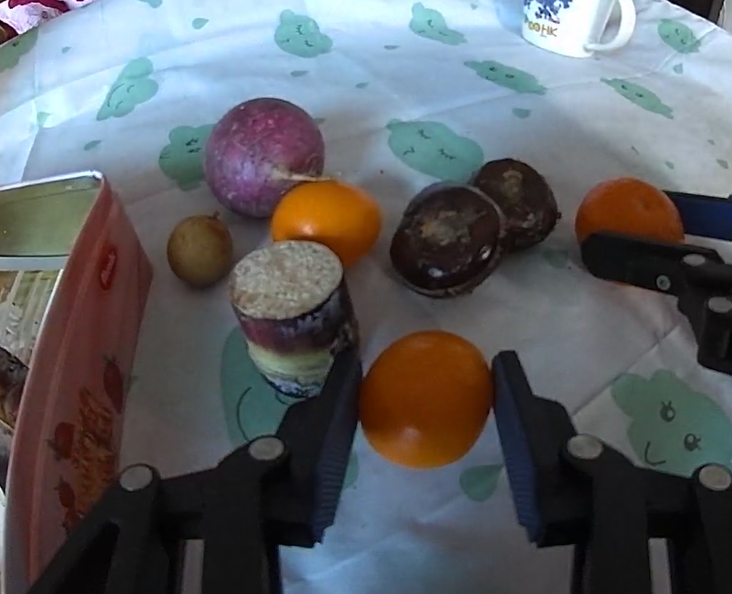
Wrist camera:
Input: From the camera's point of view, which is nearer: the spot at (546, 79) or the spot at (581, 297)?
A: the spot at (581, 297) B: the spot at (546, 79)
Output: A
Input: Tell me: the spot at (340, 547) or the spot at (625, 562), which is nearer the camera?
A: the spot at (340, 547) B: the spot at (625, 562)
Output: B
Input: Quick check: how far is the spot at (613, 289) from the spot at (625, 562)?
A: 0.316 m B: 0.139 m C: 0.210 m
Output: B
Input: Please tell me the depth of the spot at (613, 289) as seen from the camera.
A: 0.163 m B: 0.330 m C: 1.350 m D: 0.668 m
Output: A
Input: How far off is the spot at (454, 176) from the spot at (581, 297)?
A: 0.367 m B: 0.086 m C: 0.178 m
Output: B
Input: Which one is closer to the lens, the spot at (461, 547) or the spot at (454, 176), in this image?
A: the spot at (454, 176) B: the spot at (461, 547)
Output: B
